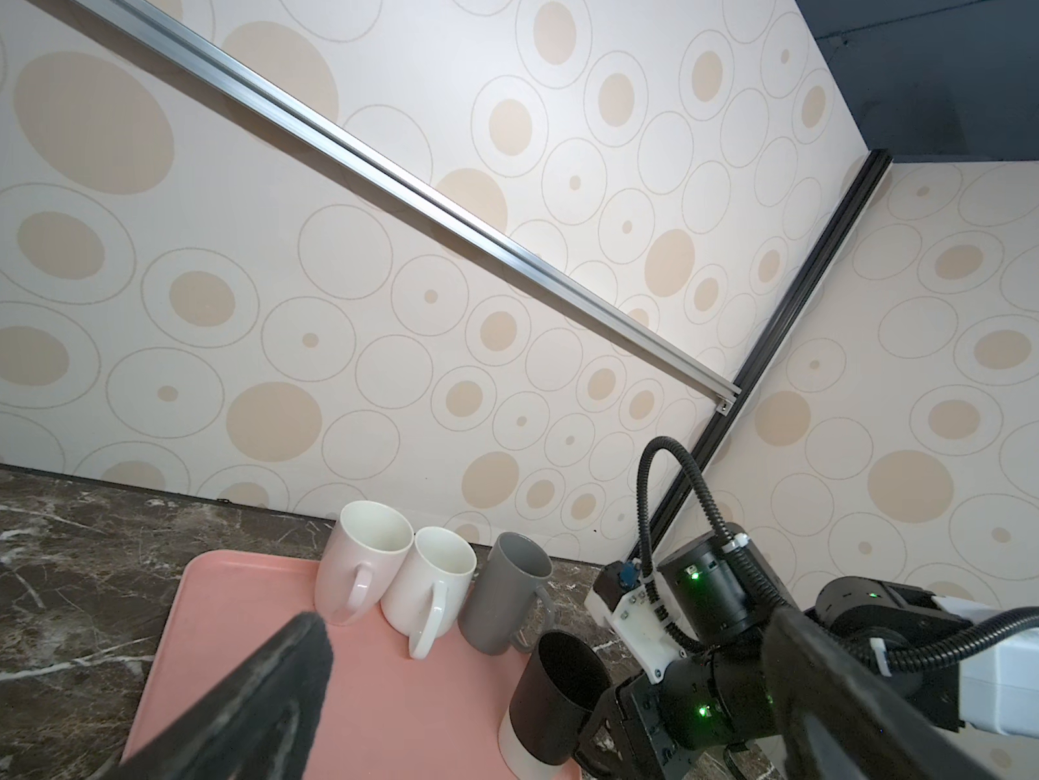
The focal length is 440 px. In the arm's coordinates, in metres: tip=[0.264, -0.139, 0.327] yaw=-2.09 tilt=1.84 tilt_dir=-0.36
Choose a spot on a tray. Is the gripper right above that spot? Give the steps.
Tray: at (412, 716)
Going straight down, the gripper lands: below the image
Offset right in the image ≈ 0.036 m
Offset up in the image ≈ 0.283 m
Image right, in the arm's axes = (cos(yaw), sin(yaw)) = (cos(-2.09), sin(-2.09)) = (-0.496, -0.868)
Image up, in the arm's axes = (-sin(yaw), cos(yaw)) = (0.868, -0.496)
Move = offset right * image right + offset up * image up = 0.036 * (-0.496, -0.868) + 0.283 * (0.868, -0.496) = (0.228, -0.172) m
New position = tip + move = (0.264, -0.139) + (0.228, -0.172) = (0.492, -0.311) m
Length of the move = sqrt(0.228^2 + (-0.172)^2) = 0.286 m
Lined up (within 0.02 m)? 0.286 >= 0.02, so no
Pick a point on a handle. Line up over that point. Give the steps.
Handle: at (421, 643)
Going straight down, the gripper lands: below the image
Offset right in the image ≈ 0.016 m
Offset up in the image ≈ 0.323 m
Image right, in the arm's axes = (cos(yaw), sin(yaw)) = (cos(-2.09), sin(-2.09)) = (-0.496, -0.868)
Image up, in the arm's axes = (-sin(yaw), cos(yaw)) = (0.868, -0.496)
Move = offset right * image right + offset up * image up = 0.016 * (-0.496, -0.868) + 0.323 * (0.868, -0.496) = (0.272, -0.174) m
New position = tip + move = (0.264, -0.139) + (0.272, -0.174) = (0.536, -0.313) m
Length of the move = sqrt(0.272^2 + (-0.174)^2) = 0.323 m
Lined up before the move (within 0.02 m)? 0.323 >= 0.02, so no
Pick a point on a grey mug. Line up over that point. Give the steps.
Grey mug: at (516, 572)
Going straight down, the gripper lands: below the image
Offset right in the image ≈ 0.083 m
Offset up in the image ≈ 0.392 m
Image right, in the arm's axes = (cos(yaw), sin(yaw)) = (cos(-2.09), sin(-2.09)) = (-0.496, -0.868)
Image up, in the arm's axes = (-sin(yaw), cos(yaw)) = (0.868, -0.496)
Move = offset right * image right + offset up * image up = 0.083 * (-0.496, -0.868) + 0.392 * (0.868, -0.496) = (0.299, -0.266) m
New position = tip + move = (0.264, -0.139) + (0.299, -0.266) = (0.563, -0.405) m
Length of the move = sqrt(0.299^2 + (-0.266)^2) = 0.400 m
Lined up before the move (within 0.02 m)? 0.400 >= 0.02, so no
